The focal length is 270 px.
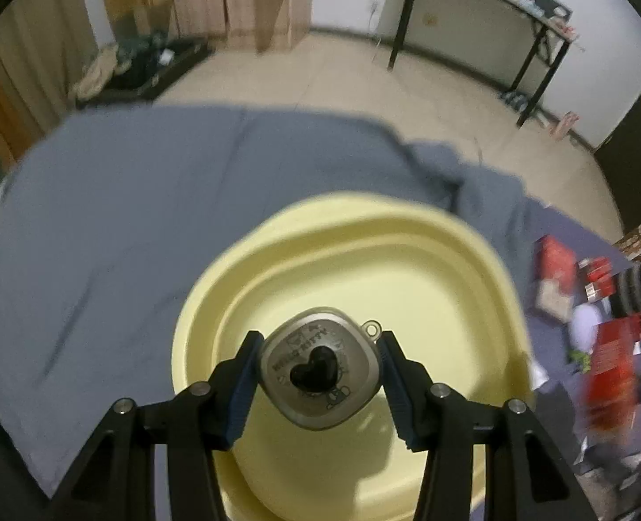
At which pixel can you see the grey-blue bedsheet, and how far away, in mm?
[122,243], 194 mm

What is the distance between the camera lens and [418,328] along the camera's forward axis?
18.3cm

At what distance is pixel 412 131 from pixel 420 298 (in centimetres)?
95.8

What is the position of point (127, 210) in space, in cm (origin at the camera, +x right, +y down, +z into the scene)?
(-17.9, -4.8, 20.4)

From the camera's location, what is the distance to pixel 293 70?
1059 millimetres

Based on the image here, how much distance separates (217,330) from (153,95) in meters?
1.299

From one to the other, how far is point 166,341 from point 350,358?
152mm

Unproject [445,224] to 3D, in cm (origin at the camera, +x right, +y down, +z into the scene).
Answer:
(9.1, -2.6, 18.4)

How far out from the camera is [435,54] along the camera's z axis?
1.218m

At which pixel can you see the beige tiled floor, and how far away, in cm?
(321, 83), 101.8 cm

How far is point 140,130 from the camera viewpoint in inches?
9.46

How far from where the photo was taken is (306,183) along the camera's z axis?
0.225m

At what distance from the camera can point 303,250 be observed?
18.2 cm

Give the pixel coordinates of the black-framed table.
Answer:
(404, 24)

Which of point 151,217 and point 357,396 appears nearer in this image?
point 357,396

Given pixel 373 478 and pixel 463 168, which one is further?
pixel 463 168

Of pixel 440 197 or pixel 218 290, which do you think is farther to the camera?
pixel 440 197

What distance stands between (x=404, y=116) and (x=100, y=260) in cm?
112.0

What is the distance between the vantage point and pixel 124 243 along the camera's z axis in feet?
0.635

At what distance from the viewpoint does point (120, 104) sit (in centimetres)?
85.8

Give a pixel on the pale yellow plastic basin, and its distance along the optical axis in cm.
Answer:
(352, 261), 19.3 cm
